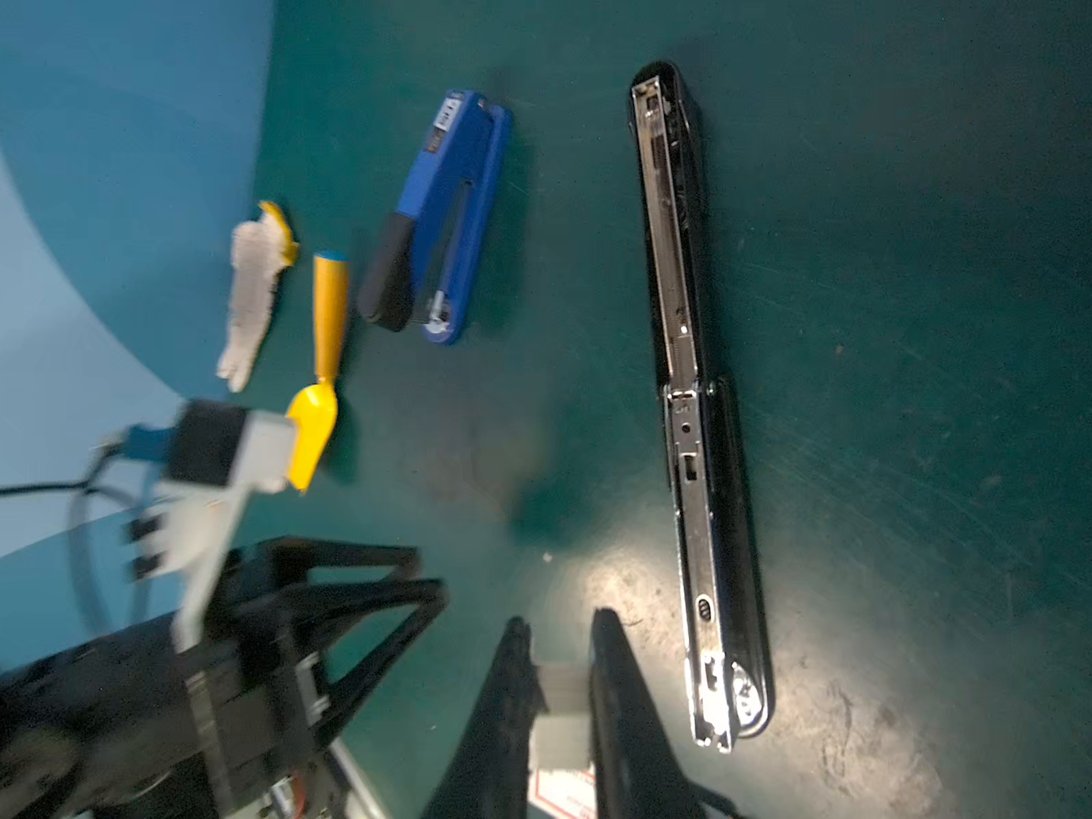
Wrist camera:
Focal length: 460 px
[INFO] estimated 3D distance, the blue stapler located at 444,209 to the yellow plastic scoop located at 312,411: 23cm
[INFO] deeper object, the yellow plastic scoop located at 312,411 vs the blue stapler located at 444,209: the yellow plastic scoop
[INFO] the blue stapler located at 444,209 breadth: 5cm
